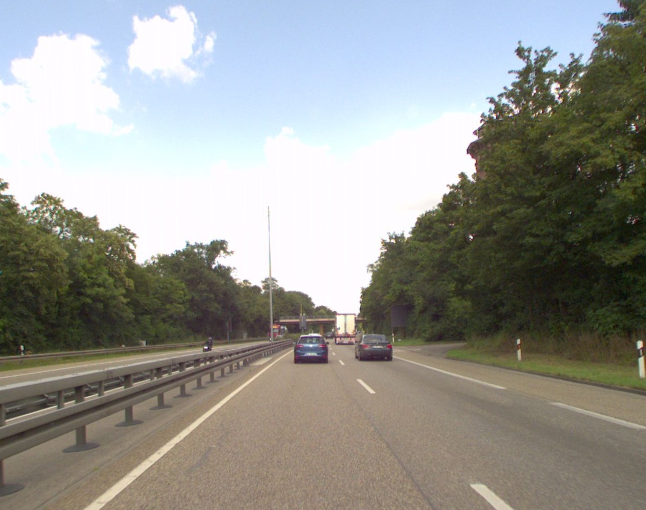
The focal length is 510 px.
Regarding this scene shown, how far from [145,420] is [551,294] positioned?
73.2 feet

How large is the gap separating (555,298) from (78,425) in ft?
80.8

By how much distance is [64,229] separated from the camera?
53479mm

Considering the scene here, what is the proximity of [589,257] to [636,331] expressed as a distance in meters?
4.21

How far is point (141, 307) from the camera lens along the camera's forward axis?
61.9 metres

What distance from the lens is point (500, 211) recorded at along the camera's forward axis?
24.6m

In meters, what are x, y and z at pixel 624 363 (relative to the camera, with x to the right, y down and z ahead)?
(10.23, 3.72, 17.65)

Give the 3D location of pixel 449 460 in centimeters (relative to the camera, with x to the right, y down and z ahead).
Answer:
(151, 244, 594)

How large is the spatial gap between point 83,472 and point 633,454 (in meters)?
6.63

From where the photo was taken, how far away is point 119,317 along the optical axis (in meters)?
49.2

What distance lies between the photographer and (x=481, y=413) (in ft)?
30.5

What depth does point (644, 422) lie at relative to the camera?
27.7 ft

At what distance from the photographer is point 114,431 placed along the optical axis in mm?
8069

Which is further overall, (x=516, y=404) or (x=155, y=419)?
(x=516, y=404)

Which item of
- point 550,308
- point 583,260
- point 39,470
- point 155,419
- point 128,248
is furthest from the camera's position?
point 128,248

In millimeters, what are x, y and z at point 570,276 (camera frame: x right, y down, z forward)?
(10792, 1044, 23145)

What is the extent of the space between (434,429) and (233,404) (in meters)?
4.62

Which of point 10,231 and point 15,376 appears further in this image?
point 10,231

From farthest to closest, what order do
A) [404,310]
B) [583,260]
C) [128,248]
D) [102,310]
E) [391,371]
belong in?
[404,310] > [128,248] > [102,310] > [583,260] > [391,371]

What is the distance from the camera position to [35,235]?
3409 centimetres

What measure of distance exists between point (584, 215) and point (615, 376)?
28.3 feet

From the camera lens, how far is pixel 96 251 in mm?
46823

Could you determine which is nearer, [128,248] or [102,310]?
[102,310]
